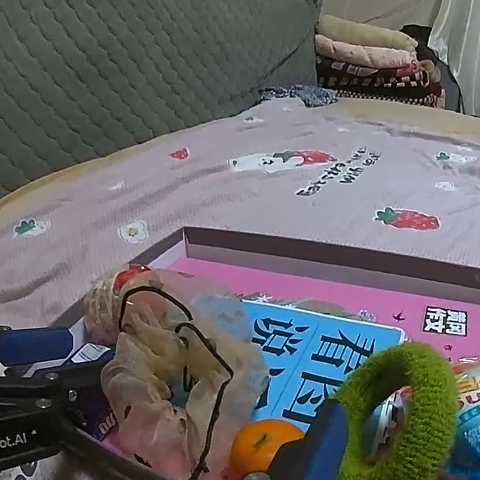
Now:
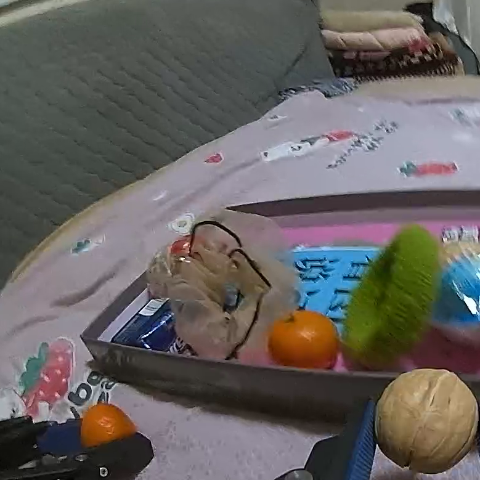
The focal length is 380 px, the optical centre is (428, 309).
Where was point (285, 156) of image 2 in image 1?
[255, 170]
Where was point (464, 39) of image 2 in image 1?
[453, 71]
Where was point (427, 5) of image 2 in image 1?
[425, 30]
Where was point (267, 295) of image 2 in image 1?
[228, 385]
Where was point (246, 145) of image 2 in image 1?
[215, 146]
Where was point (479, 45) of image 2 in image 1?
[465, 80]
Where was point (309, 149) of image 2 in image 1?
[281, 166]
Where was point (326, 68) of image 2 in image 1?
[311, 74]
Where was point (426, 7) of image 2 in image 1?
[423, 31]
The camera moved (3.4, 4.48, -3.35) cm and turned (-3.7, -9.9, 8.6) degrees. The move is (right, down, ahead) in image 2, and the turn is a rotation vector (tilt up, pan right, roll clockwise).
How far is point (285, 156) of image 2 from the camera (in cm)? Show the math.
Match in image 1: (255, 170)
Lens distortion: too large to triangulate
Depth ≈ 55.7 cm
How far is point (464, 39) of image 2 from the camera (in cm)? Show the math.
Match in image 1: (453, 71)
Lens distortion: too large to triangulate
Depth ≈ 210.4 cm
